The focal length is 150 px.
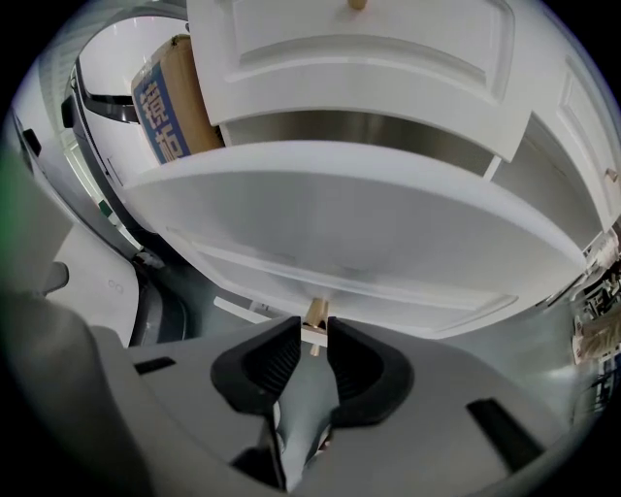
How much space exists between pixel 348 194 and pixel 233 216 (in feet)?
0.220

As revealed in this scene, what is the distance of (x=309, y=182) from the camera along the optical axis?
2.19 inches

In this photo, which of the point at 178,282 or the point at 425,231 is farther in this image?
the point at 178,282

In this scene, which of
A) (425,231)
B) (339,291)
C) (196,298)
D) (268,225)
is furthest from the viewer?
(196,298)

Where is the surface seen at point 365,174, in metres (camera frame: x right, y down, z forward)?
(0.018, -0.026, 0.048)

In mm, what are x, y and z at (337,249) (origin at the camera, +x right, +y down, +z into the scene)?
(13, 1, 80)

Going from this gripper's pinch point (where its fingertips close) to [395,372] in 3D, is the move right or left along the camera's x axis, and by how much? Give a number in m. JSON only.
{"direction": "right", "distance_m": 0.039}

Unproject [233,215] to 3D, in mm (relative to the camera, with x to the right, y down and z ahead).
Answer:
(-48, -19, 80)

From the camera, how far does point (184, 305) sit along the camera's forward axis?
507 millimetres

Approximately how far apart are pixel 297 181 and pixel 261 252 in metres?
0.060

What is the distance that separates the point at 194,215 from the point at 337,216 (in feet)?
0.330

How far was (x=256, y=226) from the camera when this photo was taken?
0.272ft

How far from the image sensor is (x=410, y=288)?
0.085 metres

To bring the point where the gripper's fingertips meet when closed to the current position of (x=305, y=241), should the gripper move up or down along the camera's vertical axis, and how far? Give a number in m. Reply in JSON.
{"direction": "up", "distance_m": 0.057}

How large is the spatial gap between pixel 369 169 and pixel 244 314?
25.8 centimetres

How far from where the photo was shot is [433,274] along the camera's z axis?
72 mm

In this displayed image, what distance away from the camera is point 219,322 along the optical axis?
0.481 metres

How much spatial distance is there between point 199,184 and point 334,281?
0.103 meters

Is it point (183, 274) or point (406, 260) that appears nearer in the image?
point (406, 260)

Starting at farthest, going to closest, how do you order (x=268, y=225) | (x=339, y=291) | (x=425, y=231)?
1. (x=339, y=291)
2. (x=268, y=225)
3. (x=425, y=231)

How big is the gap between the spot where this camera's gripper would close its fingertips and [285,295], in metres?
0.030

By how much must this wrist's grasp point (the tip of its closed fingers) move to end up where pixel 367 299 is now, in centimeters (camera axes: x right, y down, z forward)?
(4.6, -1.5, -0.5)

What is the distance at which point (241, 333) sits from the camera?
0.237 ft

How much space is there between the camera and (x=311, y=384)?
0.346m

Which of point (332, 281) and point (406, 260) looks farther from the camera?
point (332, 281)

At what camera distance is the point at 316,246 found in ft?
0.268
